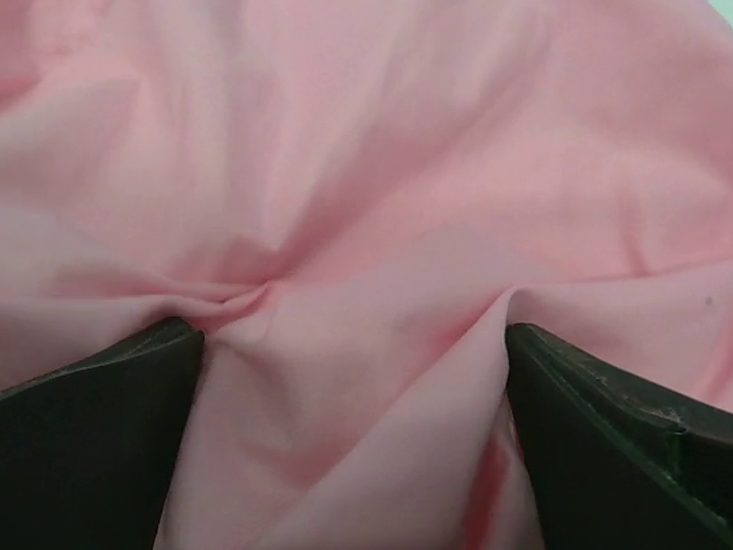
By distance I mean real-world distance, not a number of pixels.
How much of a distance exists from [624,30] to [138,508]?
0.662ft

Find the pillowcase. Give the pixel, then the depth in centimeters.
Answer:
(374, 150), 15.7 centimeters

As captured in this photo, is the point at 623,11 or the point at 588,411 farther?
the point at 623,11

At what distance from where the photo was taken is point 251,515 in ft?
0.41

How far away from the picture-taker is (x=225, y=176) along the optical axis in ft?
0.49

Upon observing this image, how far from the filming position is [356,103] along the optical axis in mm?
157

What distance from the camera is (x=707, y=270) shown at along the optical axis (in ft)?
0.51

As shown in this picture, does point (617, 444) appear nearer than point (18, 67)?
Yes

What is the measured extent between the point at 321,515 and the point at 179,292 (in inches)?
2.54

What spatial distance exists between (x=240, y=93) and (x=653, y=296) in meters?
0.13

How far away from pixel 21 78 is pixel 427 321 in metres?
0.14

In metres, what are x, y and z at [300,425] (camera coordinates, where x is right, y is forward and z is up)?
(-0.016, 0.134, -0.037)

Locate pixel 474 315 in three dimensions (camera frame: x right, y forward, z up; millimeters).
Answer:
(28, 143, -11)

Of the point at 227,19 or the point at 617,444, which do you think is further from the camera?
the point at 227,19

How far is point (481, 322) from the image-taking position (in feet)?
0.45

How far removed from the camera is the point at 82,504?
8.8 centimetres

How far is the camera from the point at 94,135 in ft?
0.50

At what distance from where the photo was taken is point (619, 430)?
8.6 centimetres
